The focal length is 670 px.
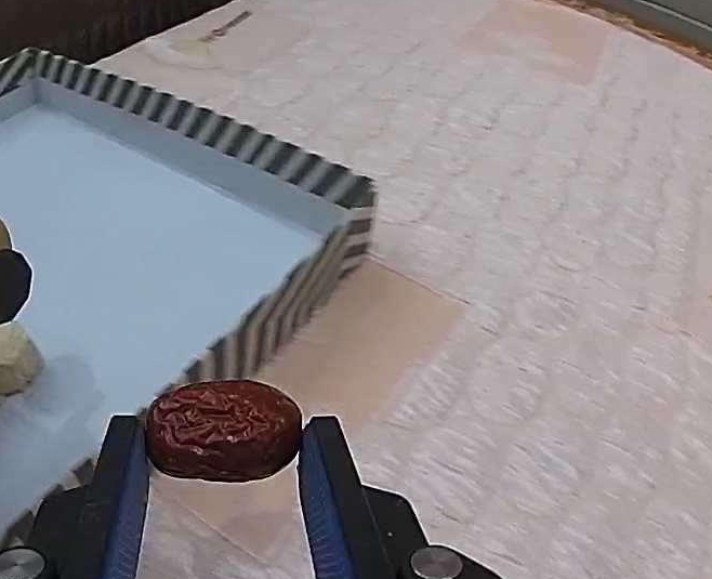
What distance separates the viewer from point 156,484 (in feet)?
0.65

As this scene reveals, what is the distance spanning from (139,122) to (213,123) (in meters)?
0.05

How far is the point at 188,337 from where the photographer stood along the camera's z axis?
0.24 meters

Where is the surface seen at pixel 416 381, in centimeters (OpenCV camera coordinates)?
(2.2, 3.3, 24.0)

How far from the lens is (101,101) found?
12.45 inches

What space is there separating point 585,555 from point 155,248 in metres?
0.21

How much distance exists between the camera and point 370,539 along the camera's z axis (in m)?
0.09

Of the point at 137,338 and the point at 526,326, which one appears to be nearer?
the point at 137,338

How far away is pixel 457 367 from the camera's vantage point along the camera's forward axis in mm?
247

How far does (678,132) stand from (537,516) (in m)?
0.31

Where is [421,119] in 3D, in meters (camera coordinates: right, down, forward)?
(0.039, -0.095, 0.372)

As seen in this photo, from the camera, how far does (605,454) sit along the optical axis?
22.6 cm

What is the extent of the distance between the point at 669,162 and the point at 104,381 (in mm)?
343

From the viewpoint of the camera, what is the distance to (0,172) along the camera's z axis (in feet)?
0.97

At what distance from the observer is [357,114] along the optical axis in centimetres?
36.9

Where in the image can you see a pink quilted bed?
(583, 259)

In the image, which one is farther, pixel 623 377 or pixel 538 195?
pixel 538 195

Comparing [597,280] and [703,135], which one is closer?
[597,280]
